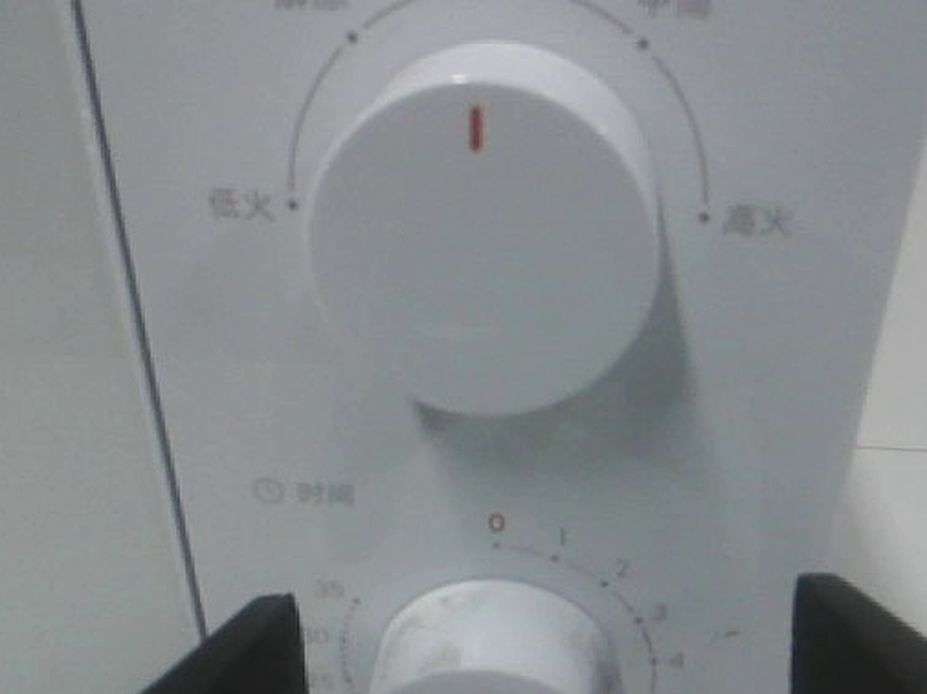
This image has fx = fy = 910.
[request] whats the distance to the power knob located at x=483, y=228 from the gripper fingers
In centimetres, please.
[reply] 5.7 cm
